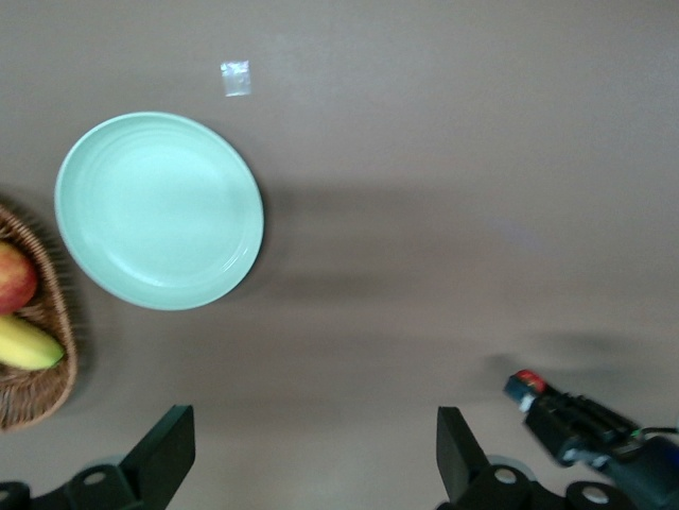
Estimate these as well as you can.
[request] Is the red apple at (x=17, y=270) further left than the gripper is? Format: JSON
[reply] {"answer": true}
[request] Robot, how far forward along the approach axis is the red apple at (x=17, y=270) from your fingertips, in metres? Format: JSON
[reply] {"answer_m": 0.226}
